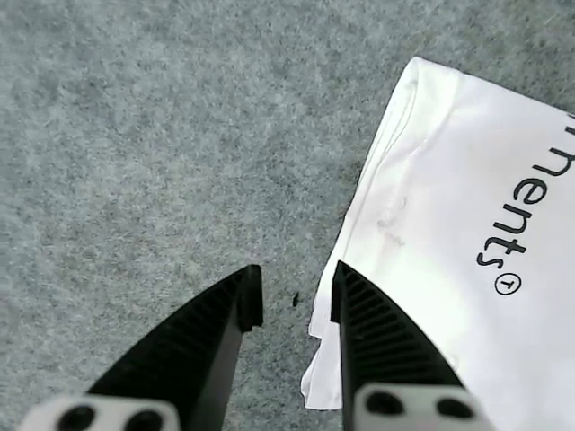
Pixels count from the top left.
The picture puts the spot at (252, 207) at a depth of 0.18 m.
The picture puts the spot at (67, 321) at a depth of 0.20 m.
The spot at (247, 386) lies at roughly 0.21 m from the camera.
Along the camera's viewing axis, the spot at (182, 148) is 0.17 m out.
Along the camera's viewing axis, the spot at (96, 355) is 0.20 m out.
The spot at (355, 224) sits 0.18 m from the camera.
